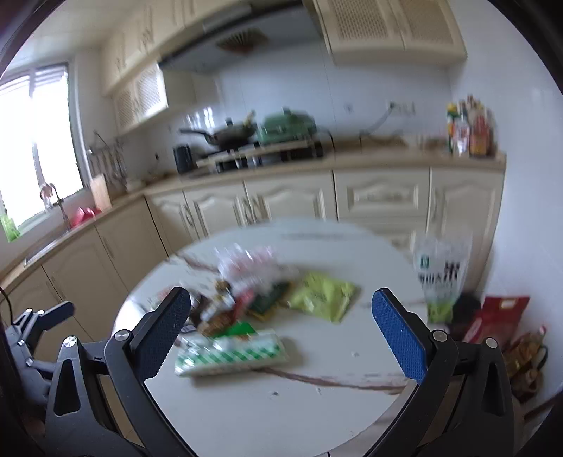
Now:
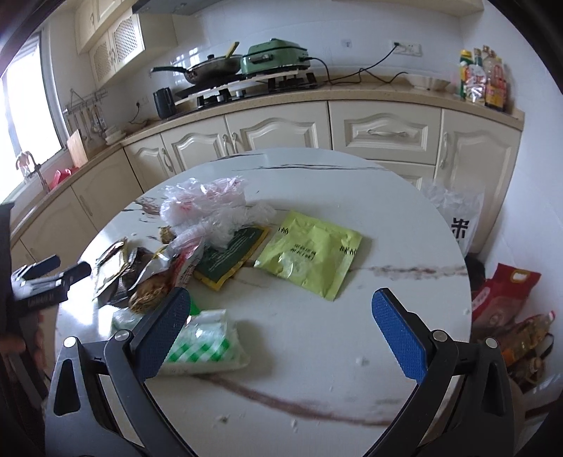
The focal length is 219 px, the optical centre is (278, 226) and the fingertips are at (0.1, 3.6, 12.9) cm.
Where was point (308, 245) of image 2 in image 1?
[321, 291]
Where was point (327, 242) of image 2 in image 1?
[332, 290]
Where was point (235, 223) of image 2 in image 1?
[273, 279]
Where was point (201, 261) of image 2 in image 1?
[253, 303]
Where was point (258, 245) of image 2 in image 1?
[288, 292]
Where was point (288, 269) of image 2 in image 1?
[310, 307]
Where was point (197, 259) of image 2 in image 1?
[250, 302]
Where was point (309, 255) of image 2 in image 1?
[322, 298]
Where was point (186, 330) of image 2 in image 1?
[248, 343]
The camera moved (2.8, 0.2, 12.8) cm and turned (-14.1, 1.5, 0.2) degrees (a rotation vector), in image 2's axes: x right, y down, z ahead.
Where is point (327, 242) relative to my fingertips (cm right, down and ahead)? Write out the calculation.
Match in image 1: (332, 290)
Lens distortion: small
With the camera's turn undone = (332, 290) rotated by (14.1, -1.5, -0.2) degrees = (324, 234)
Parallax in y = 234 − 242 = -8 px, too small to triangulate
Depth by eye ≈ 20.7 cm
Right of the camera = (x − centre x) × depth ÷ focal length = (327 − 278) × 20.7 ÷ 219 = 4.6 cm
Down from the camera = (y − centre y) × depth ÷ focal length = (242 − 226) × 20.7 ÷ 219 = 1.5 cm
Offset = (right, down, depth) − fingertips = (4.6, 1.5, 20.7) − (0.1, 3.6, 12.9) = (4.5, -2.1, 7.8) cm
Between the fingers? no
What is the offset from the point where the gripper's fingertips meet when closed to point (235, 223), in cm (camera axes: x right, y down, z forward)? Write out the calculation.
Match in image 1: (273, 279)
Lens distortion: small
With the camera's turn undone = (273, 279) rotated by (14.1, -1.5, -0.2) degrees = (268, 224)
Parallax in x = 268 − 235 = 33 px
Pixels from centre = 268 − 278 = -10 px
Depth = (focal length × move right − pixels from centre × move ahead) ÷ parallax = (219 × 2.8 − (-10) × 12.8) ÷ 33 = (613.2 − (-128)) ÷ 33 = 741.2 ÷ 33 = 22.5 cm
Right of the camera ≈ -4.6 cm
Down from the camera ≈ -0.3 cm
Offset = (right, down, depth) − fingertips = (-4.6, -0.3, 22.5) − (0.1, 3.6, 12.9) = (-4.7, -3.9, 9.6) cm
Between the fingers? no
